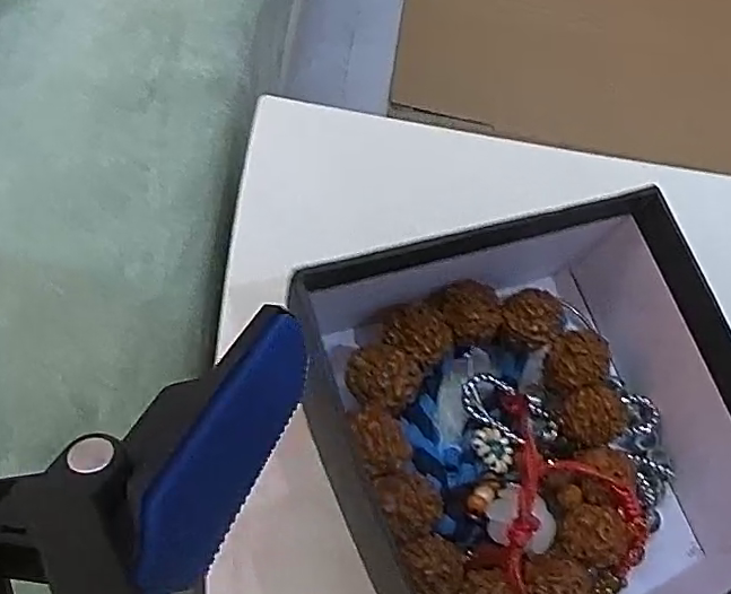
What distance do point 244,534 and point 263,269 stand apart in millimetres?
81

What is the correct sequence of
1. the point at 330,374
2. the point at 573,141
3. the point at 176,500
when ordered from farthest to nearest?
the point at 573,141 > the point at 330,374 > the point at 176,500

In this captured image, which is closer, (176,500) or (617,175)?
(176,500)

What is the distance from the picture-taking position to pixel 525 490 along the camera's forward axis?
0.17m

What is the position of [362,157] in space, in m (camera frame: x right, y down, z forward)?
(-0.001, -0.047, 0.236)

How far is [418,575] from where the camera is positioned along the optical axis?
16.1cm

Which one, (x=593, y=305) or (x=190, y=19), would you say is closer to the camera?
(x=593, y=305)

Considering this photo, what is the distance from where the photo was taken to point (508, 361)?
21.0 centimetres

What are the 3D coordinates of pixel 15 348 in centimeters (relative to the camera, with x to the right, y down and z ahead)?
(-11.0, 2.2, 19.8)

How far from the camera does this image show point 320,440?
0.19 meters

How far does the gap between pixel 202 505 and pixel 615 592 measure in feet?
0.44

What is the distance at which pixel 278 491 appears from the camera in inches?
7.71

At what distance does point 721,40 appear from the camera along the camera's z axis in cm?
91.9

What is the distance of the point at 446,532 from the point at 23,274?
0.15 meters

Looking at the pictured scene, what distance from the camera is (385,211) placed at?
0.758 feet

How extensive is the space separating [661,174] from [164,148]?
0.19m

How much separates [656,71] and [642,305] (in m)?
0.81

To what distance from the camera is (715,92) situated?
87.6 cm

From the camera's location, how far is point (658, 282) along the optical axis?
0.19 meters

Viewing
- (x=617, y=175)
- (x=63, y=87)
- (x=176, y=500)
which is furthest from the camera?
(x=617, y=175)

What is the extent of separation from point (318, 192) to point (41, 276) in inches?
3.86

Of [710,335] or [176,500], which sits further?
[710,335]

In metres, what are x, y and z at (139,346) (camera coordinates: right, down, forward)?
(-0.071, 0.018, 0.210)
